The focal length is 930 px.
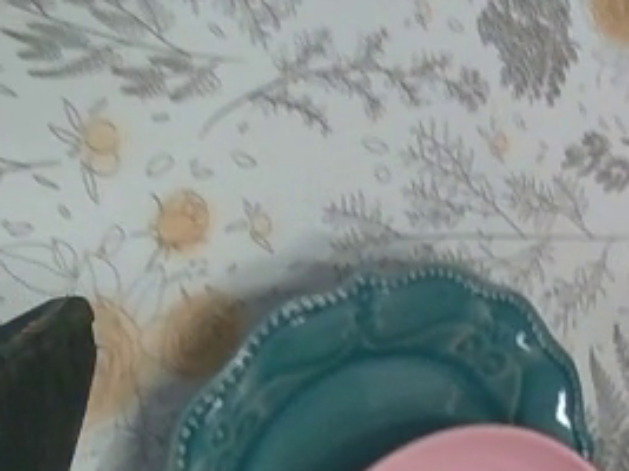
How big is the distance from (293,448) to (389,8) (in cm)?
16.7

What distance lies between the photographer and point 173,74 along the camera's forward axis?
1.006 feet

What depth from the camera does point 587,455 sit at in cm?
38.8

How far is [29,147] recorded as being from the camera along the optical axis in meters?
0.284

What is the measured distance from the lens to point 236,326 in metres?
0.323

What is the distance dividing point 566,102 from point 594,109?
0.061 feet

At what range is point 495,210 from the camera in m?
0.384

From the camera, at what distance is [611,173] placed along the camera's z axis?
0.421m

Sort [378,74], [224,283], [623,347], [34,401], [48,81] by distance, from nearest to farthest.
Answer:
[34,401]
[48,81]
[224,283]
[378,74]
[623,347]

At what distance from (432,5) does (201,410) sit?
0.181 m

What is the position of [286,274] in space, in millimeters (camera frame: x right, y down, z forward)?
(-10, 14, 332)

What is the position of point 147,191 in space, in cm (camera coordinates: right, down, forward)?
(-5.4, -1.4, 30.4)

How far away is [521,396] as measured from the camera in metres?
0.373

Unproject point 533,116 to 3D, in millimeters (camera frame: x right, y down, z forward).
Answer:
(95, -51, 393)

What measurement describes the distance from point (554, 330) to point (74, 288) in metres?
0.215

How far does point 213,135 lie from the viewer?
1.033 feet

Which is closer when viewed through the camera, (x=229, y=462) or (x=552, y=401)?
(x=229, y=462)

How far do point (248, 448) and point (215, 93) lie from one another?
4.73 inches

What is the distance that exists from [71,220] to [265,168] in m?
0.070

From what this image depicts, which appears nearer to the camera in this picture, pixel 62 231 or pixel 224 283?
pixel 62 231

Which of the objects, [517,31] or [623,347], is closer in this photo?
[517,31]

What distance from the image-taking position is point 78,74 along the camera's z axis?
29.0 cm

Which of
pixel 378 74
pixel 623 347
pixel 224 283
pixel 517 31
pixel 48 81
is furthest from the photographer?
pixel 623 347
